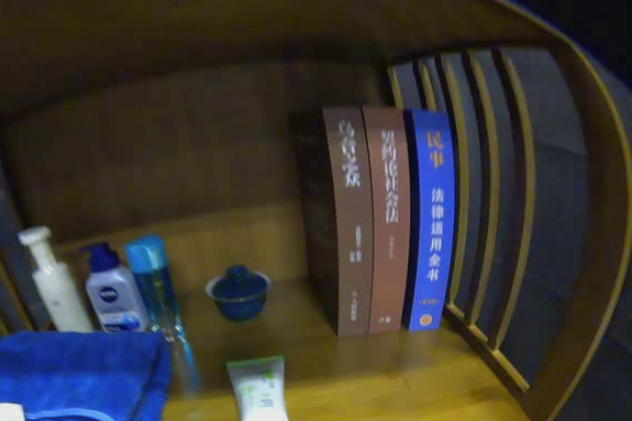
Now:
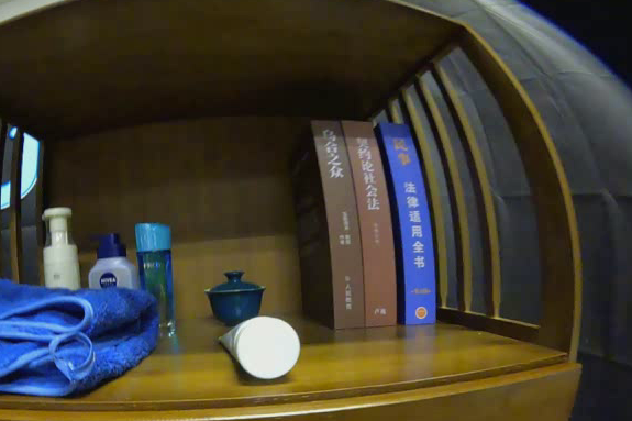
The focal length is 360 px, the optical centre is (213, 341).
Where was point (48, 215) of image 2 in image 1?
[28, 241]
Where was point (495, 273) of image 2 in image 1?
[506, 317]
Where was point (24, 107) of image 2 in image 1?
out of view
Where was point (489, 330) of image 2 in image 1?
[486, 360]
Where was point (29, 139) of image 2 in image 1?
out of view
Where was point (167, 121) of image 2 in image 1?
[134, 78]
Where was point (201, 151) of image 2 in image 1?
[182, 111]
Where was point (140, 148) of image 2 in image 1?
[107, 116]
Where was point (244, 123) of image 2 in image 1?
[231, 71]
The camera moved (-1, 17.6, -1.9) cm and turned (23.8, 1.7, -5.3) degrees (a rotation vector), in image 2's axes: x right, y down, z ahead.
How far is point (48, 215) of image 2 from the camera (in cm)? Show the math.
Match in image 1: (28, 241)
Lens distortion: too large to triangulate
Depth by eye ≈ 37.6 cm
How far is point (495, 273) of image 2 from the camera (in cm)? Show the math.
Match in image 1: (506, 317)
Lens distortion: too large to triangulate
Depth by eye ≈ 25.8 cm
